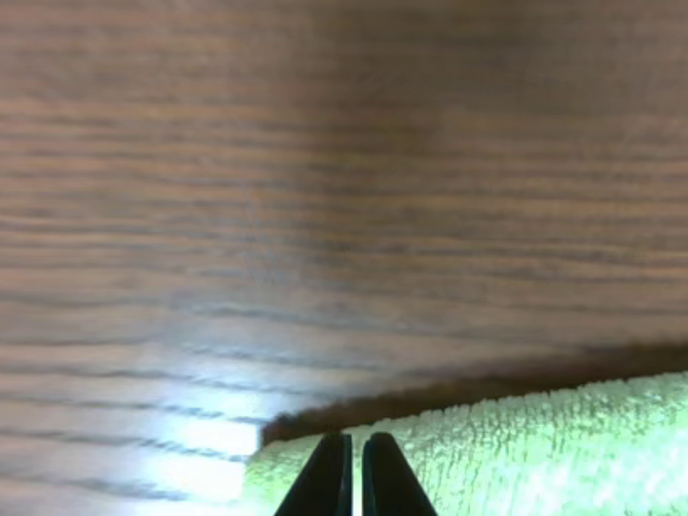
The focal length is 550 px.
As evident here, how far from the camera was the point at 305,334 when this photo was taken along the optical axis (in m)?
0.163

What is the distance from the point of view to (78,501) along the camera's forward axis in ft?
0.555

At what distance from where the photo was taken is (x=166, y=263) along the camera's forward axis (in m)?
0.162

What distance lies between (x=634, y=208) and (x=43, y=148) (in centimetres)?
17.2

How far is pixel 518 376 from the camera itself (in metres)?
0.164

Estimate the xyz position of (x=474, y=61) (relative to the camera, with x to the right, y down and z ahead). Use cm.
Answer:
(3.7, -5.5, 15.5)

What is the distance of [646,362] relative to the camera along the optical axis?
0.163m

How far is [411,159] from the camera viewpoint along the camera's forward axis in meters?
0.158

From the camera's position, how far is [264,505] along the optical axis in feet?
0.520

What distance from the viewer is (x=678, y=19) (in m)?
0.153

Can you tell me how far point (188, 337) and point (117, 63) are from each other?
8.1cm

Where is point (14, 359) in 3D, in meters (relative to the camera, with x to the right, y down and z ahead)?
(-0.099, 0.030, 0.165)

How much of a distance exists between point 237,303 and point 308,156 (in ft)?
0.156

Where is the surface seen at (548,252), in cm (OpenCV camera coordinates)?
(6.0, -0.1, 16.0)

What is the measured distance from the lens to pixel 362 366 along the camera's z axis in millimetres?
164

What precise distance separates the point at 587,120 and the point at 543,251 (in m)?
0.039

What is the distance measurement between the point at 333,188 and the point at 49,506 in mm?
132

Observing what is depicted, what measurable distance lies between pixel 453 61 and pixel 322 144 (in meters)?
0.044
